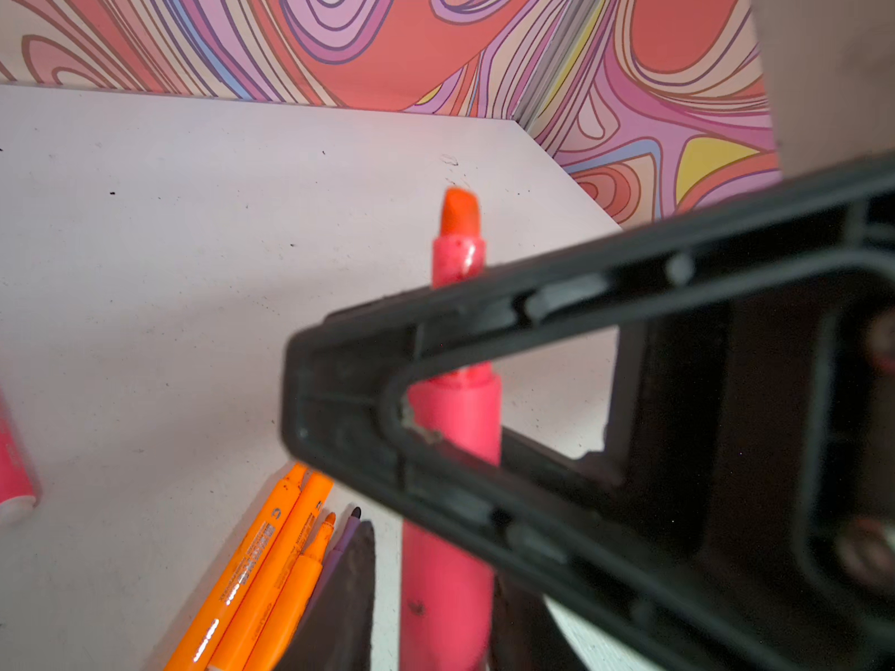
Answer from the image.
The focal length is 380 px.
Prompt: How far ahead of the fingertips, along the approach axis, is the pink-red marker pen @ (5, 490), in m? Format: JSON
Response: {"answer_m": 0.066}

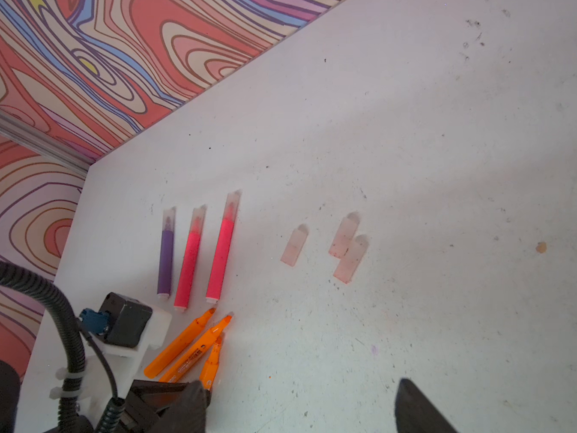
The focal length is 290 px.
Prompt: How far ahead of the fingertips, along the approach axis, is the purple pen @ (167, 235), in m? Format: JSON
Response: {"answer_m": 0.322}

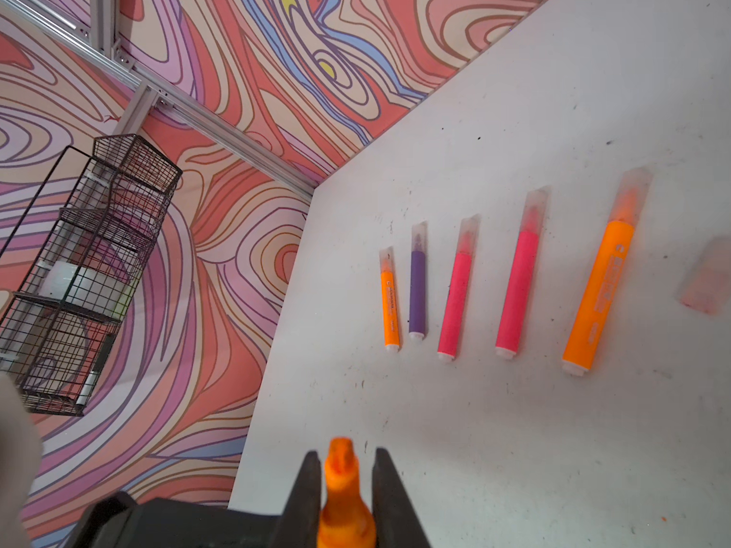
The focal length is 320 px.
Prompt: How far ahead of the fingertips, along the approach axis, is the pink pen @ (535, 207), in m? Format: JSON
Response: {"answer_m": 0.205}

